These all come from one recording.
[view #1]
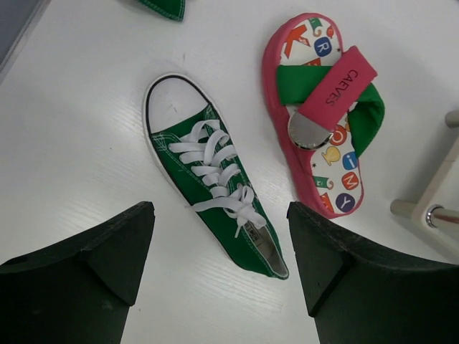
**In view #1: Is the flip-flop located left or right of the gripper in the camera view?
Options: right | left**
right

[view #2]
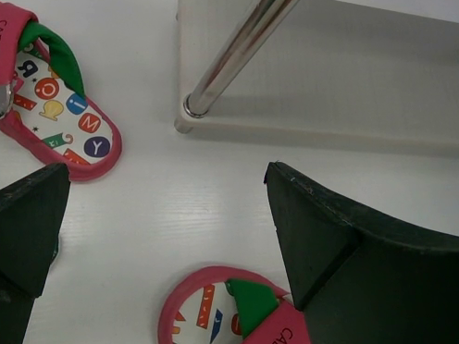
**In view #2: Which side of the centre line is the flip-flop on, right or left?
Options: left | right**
left

